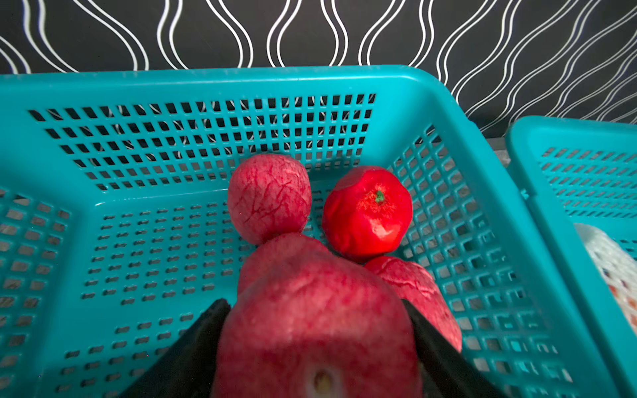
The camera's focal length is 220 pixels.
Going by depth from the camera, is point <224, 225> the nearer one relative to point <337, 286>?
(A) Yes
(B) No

(B)

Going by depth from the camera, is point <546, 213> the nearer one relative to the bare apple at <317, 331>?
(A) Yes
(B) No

(B)

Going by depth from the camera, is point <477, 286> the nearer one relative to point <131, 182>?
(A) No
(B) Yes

(B)

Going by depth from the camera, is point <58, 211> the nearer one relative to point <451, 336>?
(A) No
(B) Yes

(A)

